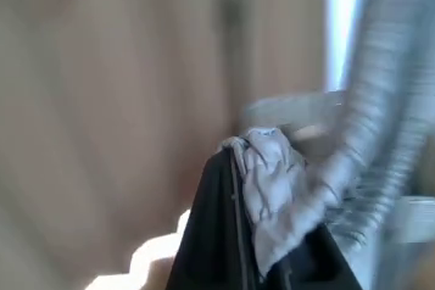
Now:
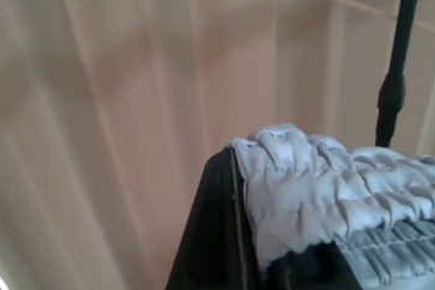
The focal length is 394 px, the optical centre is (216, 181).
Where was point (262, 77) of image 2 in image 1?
[117, 14]
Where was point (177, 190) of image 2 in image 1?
[58, 145]
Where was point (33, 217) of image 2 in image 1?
out of view
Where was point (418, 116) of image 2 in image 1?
[278, 34]
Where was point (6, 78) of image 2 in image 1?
out of view
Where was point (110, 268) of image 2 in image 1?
[9, 240]
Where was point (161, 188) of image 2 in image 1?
[41, 146]
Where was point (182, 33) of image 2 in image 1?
out of view
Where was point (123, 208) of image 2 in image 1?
[6, 176]
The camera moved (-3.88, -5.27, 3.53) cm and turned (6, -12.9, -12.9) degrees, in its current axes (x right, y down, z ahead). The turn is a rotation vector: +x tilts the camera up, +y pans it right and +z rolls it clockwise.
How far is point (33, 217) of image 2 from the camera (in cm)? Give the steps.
Match in image 1: out of view, so can't triangulate
Depth ≈ 70.7 cm
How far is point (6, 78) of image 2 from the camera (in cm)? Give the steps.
Match in image 1: out of view, so can't triangulate
Depth ≈ 56.0 cm
